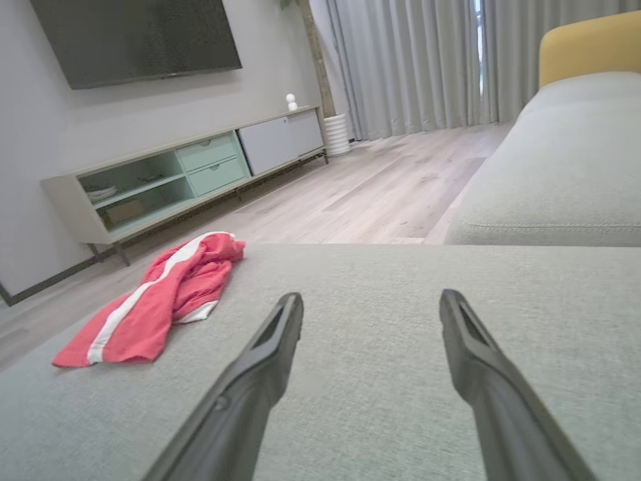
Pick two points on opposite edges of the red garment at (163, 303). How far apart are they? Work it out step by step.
Physical span ≈ 20.8 cm
Endpoints: (103, 360), (233, 239)
Apparent span = √((233 − 103)² + (360 − 239)²) = 178 px
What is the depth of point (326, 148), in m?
3.139
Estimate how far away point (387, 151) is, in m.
3.013
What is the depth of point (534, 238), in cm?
49.6
